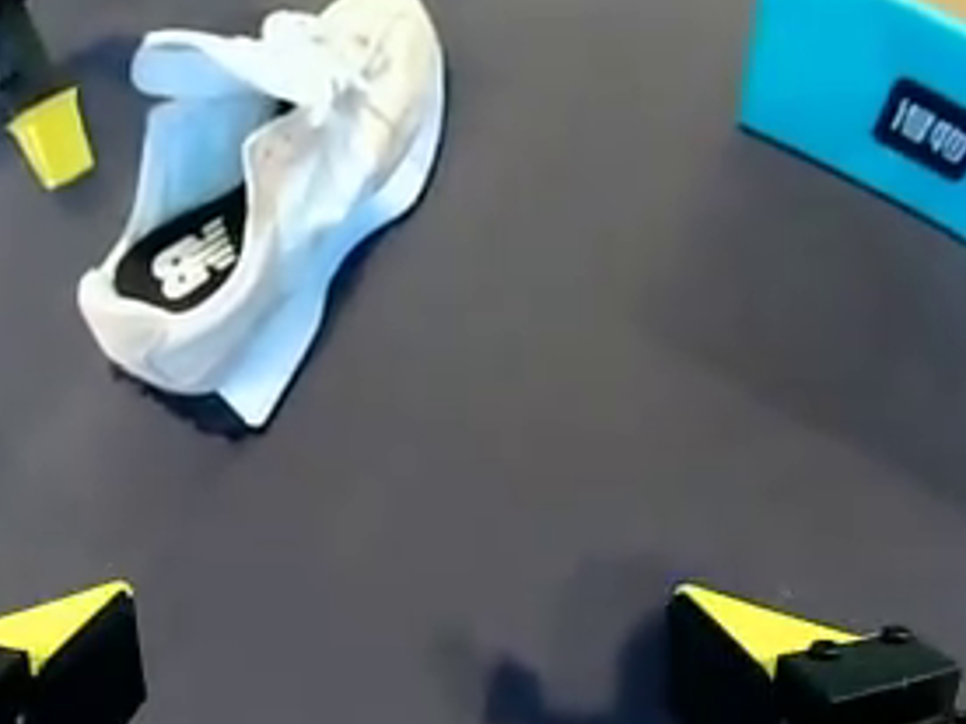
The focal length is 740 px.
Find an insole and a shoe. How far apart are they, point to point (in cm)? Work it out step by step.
Insole: at (183, 260), depth ≈ 36.7 cm
Shoe: at (299, 134), depth ≈ 34.8 cm
Offset in the image plane ≈ 8.6 cm
Depth offset = 36.7 - 34.8 = 1.9 cm
Distance = sqrt(offset in the image plane^2 + depth offset^2) = sqrt(8.6^2 + 1.9^2) = 8.8 cm
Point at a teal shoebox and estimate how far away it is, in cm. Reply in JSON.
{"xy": [911, 92], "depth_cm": 27.9}
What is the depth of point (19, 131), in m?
0.268
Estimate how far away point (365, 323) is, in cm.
41.2
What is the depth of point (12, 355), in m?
0.477
